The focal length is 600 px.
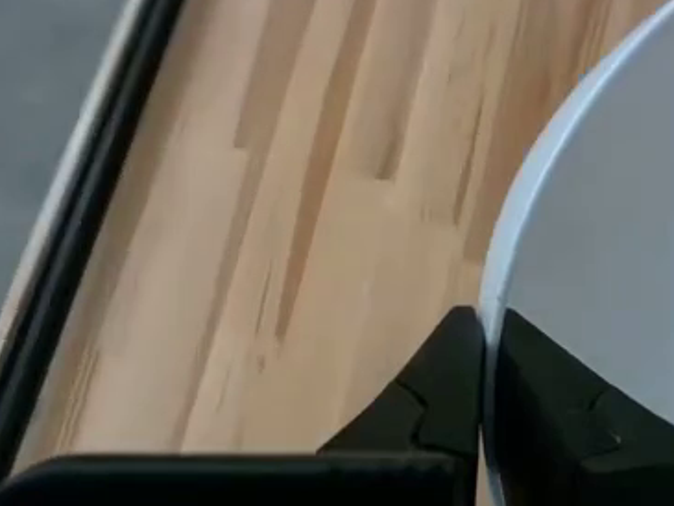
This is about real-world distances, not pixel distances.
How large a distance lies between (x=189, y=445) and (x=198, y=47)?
27.4 centimetres

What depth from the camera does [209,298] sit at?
396 mm

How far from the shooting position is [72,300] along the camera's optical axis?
414 mm

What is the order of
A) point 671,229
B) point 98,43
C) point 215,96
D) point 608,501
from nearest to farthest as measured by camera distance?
1. point 608,501
2. point 671,229
3. point 215,96
4. point 98,43

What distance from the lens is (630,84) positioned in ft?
0.33

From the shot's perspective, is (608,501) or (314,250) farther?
(314,250)

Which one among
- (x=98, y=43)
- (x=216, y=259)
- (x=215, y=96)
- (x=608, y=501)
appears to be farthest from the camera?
(x=98, y=43)

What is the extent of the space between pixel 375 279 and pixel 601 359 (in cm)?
26.0

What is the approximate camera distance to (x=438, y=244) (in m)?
0.37

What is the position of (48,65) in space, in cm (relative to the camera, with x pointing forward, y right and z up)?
(161.3, -71.1, 47.2)

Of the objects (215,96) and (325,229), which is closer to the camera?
(325,229)

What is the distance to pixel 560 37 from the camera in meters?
0.39

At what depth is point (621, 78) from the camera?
10.0cm

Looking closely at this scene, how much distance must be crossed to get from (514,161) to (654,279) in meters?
0.27

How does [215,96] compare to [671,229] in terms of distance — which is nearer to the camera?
[671,229]

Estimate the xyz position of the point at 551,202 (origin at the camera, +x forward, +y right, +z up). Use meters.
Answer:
(0.105, 0.039, 0.009)

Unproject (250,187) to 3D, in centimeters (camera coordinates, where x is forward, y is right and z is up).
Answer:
(41.1, -5.6, 4.4)

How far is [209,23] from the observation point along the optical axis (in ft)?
1.49

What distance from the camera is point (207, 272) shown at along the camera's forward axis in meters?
0.40

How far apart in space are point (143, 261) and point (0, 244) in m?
1.24

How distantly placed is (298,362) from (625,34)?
1.021 ft

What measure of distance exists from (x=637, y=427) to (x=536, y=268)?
50 mm

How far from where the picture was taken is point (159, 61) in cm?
45.1
